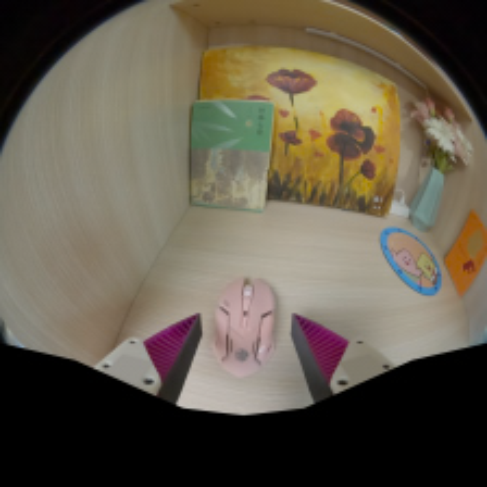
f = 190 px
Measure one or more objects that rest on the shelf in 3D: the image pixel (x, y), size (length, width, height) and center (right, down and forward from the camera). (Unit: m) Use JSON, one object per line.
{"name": "pink computer mouse", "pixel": [244, 314], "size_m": [0.117, 0.063, 0.041], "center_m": [0.001, 0.091, 0.199]}

